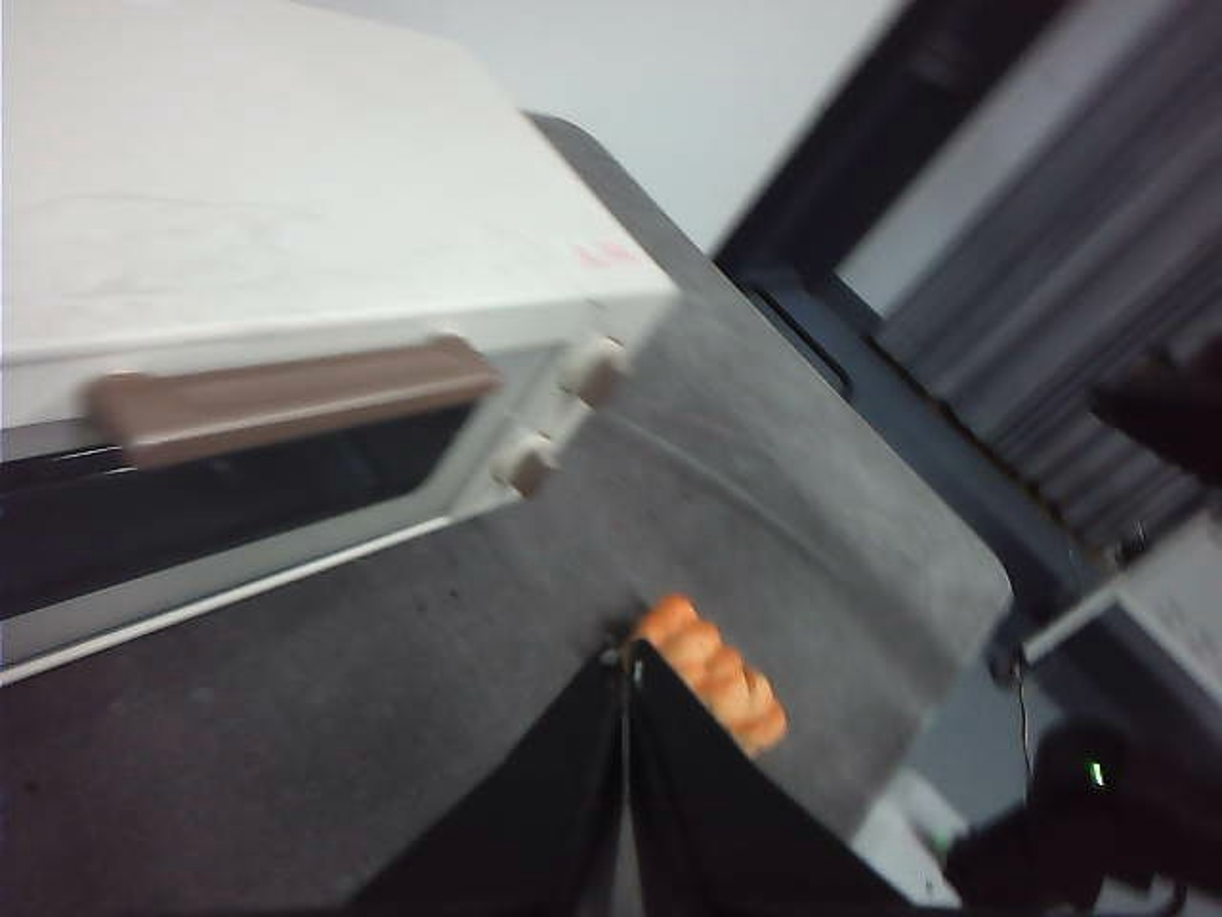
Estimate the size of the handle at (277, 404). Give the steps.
True size ≈ 13.2 cm
Edge pixels: (97, 424), (497, 381)
Size in the image = √((497 − 97)² + (424 − 381)²) = 402 px
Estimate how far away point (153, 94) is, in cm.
30.4
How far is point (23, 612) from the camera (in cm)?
29.8
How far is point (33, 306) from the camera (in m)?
0.217
